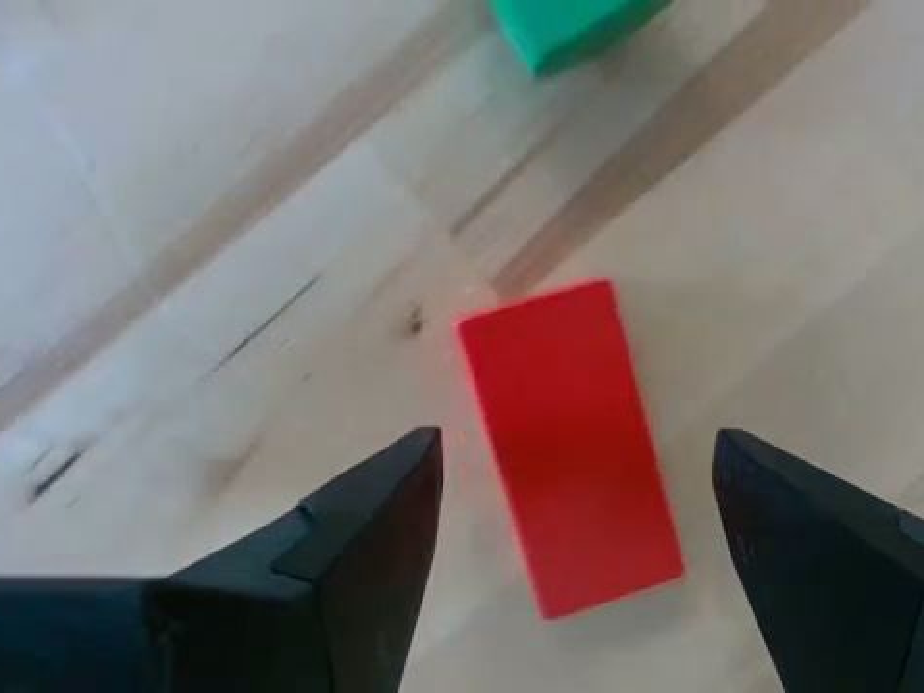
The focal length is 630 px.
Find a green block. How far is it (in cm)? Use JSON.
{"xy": [566, 29], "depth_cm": 10.4}
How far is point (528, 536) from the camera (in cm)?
12.0
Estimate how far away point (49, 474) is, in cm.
11.9
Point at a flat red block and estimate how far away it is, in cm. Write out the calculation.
Position in the image: (570, 447)
Opposite edges: (532, 297), (615, 599)
Span in the image = √((615 - 532)² + (599 - 297)²) = 313 px
Actual span ≈ 6.2 cm
Depth = focal length × actual span / span in the image = 630 × 6.2 / 313 = 12.5 cm
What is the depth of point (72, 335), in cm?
11.7
